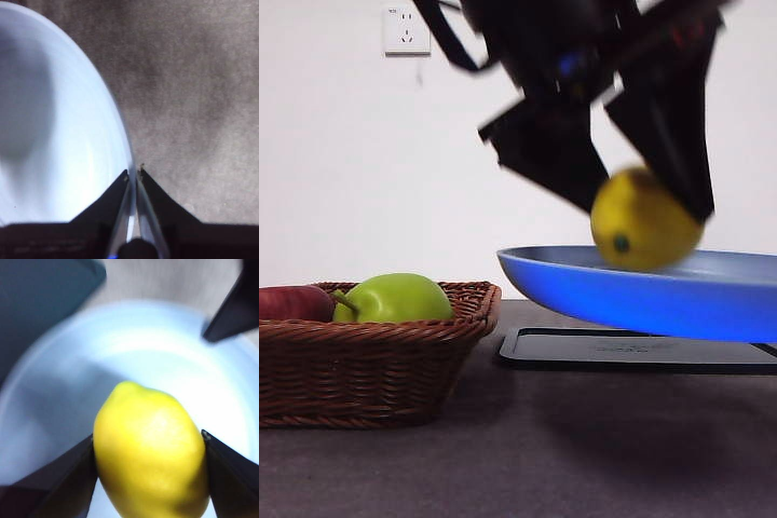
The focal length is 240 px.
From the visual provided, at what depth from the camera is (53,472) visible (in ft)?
0.295

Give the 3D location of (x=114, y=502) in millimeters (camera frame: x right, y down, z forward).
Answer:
(-6, 51, 110)

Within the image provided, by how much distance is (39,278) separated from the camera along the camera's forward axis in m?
0.310

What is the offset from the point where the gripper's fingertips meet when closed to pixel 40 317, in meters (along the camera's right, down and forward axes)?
(-0.113, -0.112, 0.169)

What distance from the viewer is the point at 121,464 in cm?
10.0

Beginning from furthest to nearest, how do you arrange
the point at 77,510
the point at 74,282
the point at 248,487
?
the point at 74,282
the point at 77,510
the point at 248,487

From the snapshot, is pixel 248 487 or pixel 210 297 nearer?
pixel 248 487

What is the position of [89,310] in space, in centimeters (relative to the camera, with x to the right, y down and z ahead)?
(-4.8, -9.4, 30.1)

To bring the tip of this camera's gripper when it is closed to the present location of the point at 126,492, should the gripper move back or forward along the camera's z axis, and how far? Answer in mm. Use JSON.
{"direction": "back", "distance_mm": 22}

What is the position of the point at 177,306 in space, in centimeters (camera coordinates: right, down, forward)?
(6.1, -10.6, 31.1)

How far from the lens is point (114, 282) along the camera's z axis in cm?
31.7

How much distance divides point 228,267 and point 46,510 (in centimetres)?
37.2

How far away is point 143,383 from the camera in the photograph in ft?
0.874

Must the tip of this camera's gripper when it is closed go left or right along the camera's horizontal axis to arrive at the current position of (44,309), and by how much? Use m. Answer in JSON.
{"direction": "left", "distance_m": 0.109}

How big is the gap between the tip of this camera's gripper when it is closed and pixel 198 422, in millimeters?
139

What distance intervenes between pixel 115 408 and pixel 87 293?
9.20 inches

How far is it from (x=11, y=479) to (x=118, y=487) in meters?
0.152

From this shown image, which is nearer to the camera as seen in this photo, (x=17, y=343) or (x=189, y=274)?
(x=17, y=343)

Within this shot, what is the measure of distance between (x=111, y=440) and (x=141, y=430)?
1.4 centimetres

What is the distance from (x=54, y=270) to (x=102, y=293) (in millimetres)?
66

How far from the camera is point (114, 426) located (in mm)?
105

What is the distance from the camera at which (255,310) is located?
0.451ft

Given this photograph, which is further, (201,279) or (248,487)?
(201,279)

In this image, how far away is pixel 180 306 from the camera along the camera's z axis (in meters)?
0.311

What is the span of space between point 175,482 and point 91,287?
0.272m

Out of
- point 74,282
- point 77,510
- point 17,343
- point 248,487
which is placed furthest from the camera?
point 74,282

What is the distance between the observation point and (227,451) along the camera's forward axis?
0.100 m
